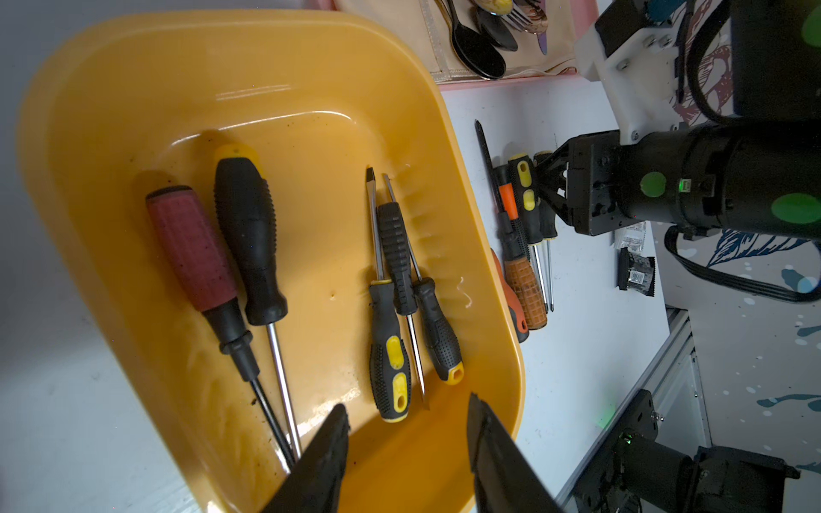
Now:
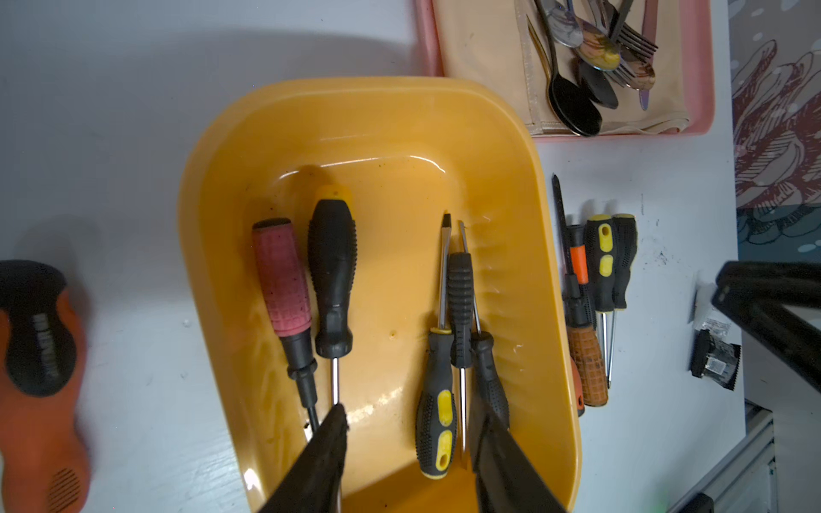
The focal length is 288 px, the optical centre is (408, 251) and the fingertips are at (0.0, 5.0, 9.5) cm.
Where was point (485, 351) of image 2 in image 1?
[427, 294]
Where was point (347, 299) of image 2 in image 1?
[272, 262]
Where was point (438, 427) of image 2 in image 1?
[390, 372]
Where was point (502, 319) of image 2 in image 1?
[439, 261]
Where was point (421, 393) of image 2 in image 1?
[370, 345]
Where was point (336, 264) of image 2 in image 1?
[251, 224]
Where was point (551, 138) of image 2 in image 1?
[460, 84]
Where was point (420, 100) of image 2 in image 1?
[307, 40]
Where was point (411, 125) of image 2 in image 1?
[310, 74]
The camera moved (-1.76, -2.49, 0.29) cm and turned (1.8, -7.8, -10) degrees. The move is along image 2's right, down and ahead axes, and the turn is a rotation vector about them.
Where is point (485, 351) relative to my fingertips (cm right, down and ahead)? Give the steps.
Same point in image 1: (427, 294)
Lens distortion: small, but non-square pixels can throw off triangulation
Depth by eye ≈ 19.9 cm
Right of the camera ≈ 5.3 cm
Down from the camera ≈ 6.5 cm
Offset = (right, down, depth) − fingertips = (5.3, 6.5, 19.9) − (0.0, 5.0, 9.5) = (5.3, 1.5, 10.4) cm
If I closed now, would that point be between the fingertips? no
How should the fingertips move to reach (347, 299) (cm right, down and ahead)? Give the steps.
Same point in image 1: (272, 262)
Lens distortion: small
With the camera's turn undone = (272, 262) rotated by (-1.8, 7.8, 10) degrees = (316, 251)
Disparity in y = 251 − 299 = -48 px
Pixels from centre = 251 − 251 = 0 px
Depth = (focal length × move down − pixels from centre × move ahead) / disparity = (288 × (-2.49) − 0 × 0.29) / (-48) = (-717.12 − 0) / (-48) = -717.12 / (-48) = 14.9 cm
Right of the camera ≈ -3.2 cm
Down from the camera ≈ 2.3 cm
Offset = (right, down, depth) − fingertips = (-3.2, 2.3, 14.9) − (0.0, 5.0, 9.5) = (-3.2, -2.7, 5.4) cm
If I closed now, would that point be between the fingertips? no
